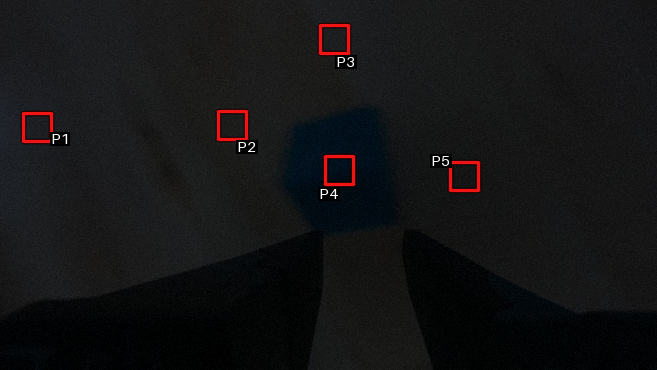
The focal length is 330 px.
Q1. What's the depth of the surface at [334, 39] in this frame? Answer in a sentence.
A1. Looking through the camera, the surface at [334, 39] is about 0.114 m away.

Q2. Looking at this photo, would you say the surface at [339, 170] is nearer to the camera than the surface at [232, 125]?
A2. yes

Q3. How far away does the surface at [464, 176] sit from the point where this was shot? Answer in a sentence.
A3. The distance between the lens and the surface at [464, 176] is 0.105 m.

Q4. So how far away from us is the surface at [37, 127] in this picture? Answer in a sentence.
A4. The z-distance from the camera to the surface at [37, 127] is 0.158 m.

